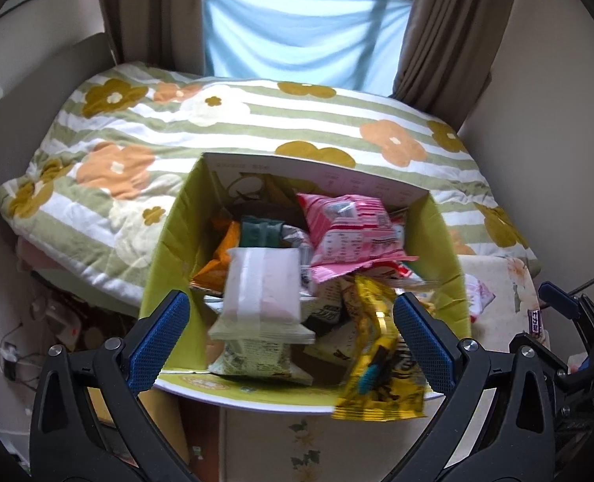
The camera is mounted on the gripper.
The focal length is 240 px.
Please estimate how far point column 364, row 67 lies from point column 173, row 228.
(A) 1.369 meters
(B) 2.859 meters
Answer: (A) 1.369 meters
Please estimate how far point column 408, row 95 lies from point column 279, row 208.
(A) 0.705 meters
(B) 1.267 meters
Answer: (B) 1.267 meters
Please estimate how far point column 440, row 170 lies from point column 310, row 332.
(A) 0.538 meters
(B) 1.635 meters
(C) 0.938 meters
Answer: (C) 0.938 meters
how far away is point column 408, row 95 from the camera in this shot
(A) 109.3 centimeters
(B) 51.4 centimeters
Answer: (A) 109.3 centimeters
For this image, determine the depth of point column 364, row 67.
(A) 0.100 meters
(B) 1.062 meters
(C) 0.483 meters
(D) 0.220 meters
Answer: (B) 1.062 meters
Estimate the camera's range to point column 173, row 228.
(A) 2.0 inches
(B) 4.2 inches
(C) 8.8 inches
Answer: (C) 8.8 inches
